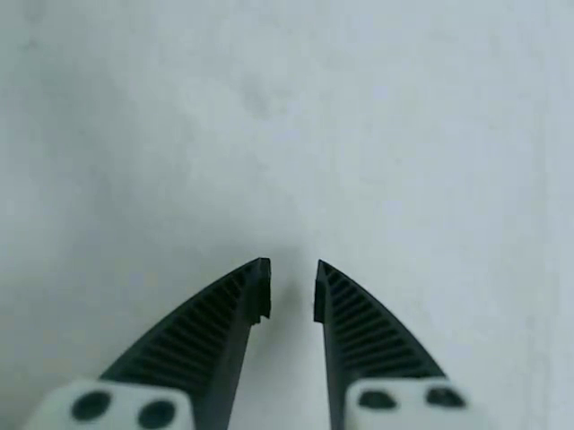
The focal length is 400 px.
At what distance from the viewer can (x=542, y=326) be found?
0.483 ft

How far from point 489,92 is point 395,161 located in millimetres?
43

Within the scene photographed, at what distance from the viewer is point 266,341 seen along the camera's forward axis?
14.9 centimetres

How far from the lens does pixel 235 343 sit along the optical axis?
0.337 ft

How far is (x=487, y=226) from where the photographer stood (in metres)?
0.15

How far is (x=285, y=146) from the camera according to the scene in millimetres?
151

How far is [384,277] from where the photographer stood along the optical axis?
0.487 ft

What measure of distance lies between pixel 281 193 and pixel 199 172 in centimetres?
3.1

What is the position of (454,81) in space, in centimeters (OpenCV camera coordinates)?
(5.9, -5.0, 15.1)

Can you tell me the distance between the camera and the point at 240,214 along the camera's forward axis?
150 millimetres

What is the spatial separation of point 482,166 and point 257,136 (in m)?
0.08

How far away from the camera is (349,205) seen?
0.492ft

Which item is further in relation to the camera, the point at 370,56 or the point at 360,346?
the point at 370,56

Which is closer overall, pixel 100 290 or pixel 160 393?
pixel 160 393

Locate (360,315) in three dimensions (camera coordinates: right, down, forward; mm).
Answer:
(17, 26, 105)

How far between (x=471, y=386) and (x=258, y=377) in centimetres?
7.7

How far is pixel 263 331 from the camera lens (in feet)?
0.49

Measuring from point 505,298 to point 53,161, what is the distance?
0.562ft

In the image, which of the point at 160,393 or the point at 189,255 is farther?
the point at 189,255

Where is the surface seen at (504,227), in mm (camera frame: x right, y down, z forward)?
(77, 4, 149)

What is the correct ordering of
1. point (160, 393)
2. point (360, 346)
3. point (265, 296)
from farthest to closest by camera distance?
point (265, 296) > point (360, 346) > point (160, 393)

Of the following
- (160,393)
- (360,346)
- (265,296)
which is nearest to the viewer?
(160,393)

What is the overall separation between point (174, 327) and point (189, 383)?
18mm
